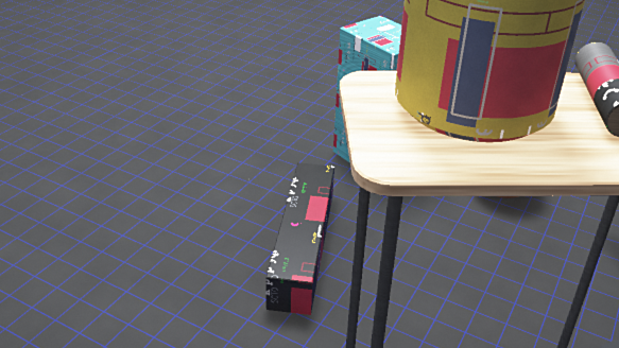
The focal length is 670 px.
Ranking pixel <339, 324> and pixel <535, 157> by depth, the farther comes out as pixel <339, 324>.
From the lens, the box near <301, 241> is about 66.0 cm away.
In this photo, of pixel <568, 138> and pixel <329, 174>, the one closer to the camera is pixel <568, 138>.
